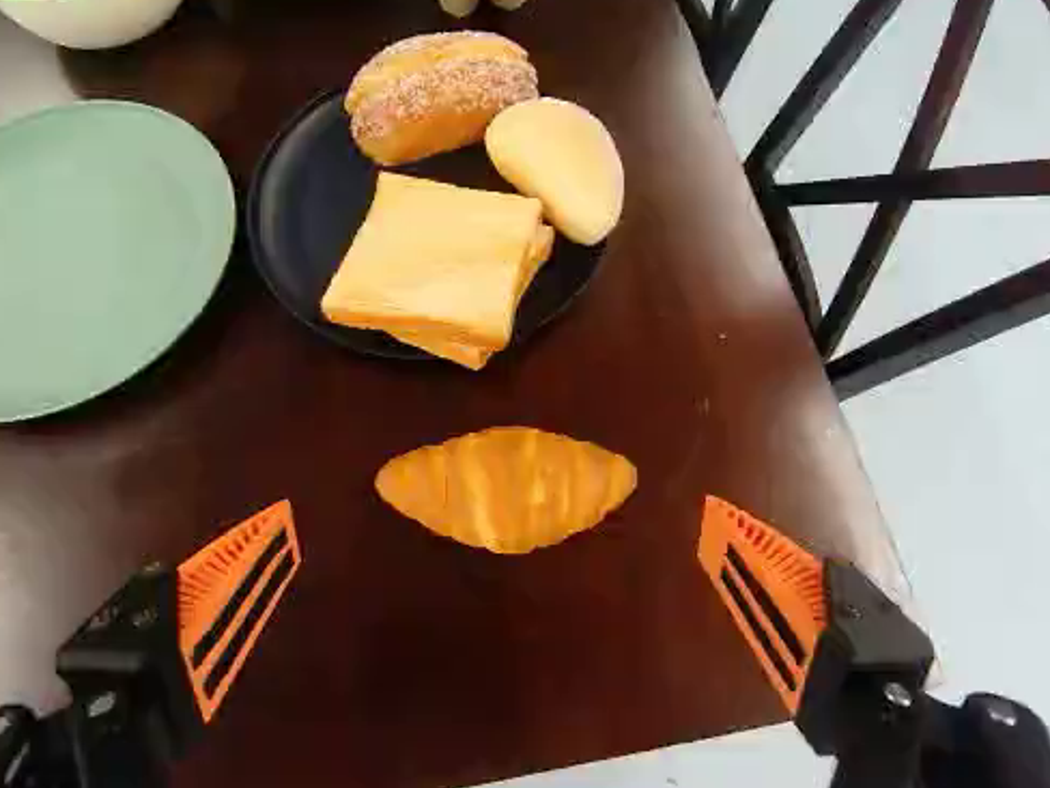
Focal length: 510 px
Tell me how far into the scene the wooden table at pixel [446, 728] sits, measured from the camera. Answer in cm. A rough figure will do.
It's about 26 centimetres away.
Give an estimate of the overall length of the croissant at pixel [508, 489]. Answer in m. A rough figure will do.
0.14 metres or so.
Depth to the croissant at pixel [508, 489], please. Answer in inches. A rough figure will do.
It's 10 inches away.
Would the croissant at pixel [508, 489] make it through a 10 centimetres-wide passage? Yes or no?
Yes.
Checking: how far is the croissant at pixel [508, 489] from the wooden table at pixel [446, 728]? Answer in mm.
I'd say 129 millimetres.
